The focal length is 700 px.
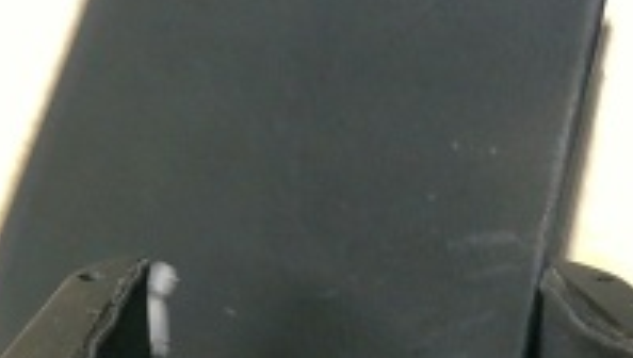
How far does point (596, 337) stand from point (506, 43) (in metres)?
0.079

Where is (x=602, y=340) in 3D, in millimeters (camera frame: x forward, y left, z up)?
(82, -34, -19)

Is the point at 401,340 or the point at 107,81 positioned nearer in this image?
the point at 401,340

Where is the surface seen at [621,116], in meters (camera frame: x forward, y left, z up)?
(0.205, -0.086, 0.017)

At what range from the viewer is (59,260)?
175 millimetres

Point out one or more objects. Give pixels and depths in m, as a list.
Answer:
- black book (337, 148): 0.158 m

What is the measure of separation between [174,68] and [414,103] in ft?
0.227

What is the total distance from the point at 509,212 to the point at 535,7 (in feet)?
0.158

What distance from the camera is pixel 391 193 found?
14.2cm

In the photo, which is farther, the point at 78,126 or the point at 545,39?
the point at 78,126

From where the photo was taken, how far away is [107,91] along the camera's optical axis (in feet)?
0.631

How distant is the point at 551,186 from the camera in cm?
12.3

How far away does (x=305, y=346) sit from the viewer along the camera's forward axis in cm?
13.3

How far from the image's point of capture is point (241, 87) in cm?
17.6

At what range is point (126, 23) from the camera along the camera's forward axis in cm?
20.0

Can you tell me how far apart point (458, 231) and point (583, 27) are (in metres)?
0.047

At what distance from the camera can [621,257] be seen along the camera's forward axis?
0.626ft

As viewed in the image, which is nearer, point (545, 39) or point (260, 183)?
point (545, 39)
